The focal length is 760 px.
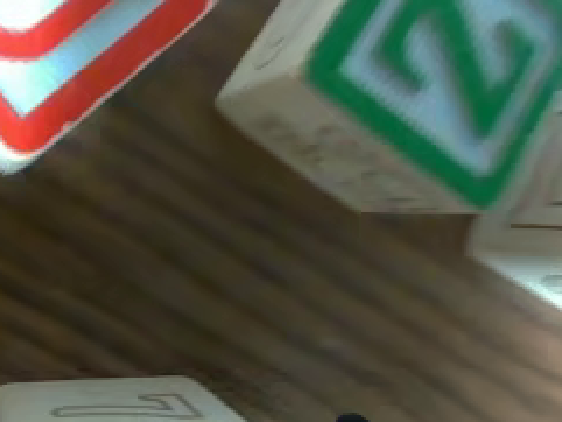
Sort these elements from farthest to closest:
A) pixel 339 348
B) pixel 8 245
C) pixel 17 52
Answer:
pixel 339 348 > pixel 8 245 > pixel 17 52

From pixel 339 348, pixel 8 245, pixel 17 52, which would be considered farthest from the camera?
pixel 339 348

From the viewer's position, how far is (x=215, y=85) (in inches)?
4.49

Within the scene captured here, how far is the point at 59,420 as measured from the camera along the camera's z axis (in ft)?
0.284

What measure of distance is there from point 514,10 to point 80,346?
2.83 inches

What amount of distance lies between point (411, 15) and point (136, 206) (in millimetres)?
46

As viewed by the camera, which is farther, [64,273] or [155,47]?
[64,273]

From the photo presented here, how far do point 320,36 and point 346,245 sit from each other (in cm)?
4.3

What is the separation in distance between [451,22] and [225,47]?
35 millimetres

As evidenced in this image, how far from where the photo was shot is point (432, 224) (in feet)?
0.423

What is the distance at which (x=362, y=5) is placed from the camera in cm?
9.0

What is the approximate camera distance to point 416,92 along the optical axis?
0.303 feet

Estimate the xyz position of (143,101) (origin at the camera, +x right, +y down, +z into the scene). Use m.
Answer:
(-0.020, -0.016, 0.110)

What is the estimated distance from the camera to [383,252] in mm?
125

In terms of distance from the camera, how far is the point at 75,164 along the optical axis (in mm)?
106

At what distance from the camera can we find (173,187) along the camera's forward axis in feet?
0.365

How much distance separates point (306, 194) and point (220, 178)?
14 mm

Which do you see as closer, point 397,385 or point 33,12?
point 33,12

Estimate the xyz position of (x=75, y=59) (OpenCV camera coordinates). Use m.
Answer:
(-0.021, -0.016, 0.076)

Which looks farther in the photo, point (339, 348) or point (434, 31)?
point (339, 348)

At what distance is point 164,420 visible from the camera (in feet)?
0.289

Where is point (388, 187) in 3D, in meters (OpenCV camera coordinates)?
(0.014, -0.003, 0.105)
